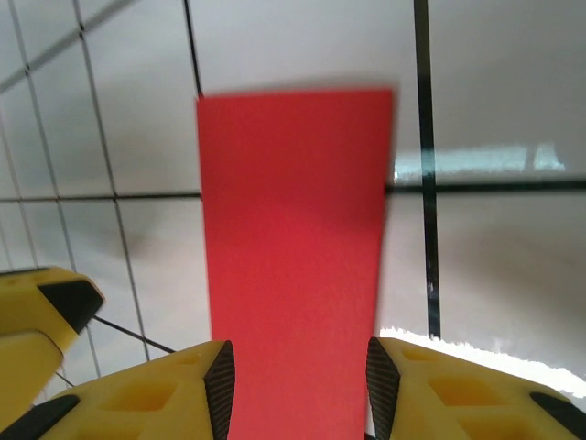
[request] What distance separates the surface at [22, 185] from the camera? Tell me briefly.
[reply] Somewhere near 34.3 centimetres.
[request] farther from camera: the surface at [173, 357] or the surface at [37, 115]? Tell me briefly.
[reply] the surface at [37, 115]
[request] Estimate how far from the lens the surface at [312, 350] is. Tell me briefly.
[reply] The depth is 15.4 centimetres.
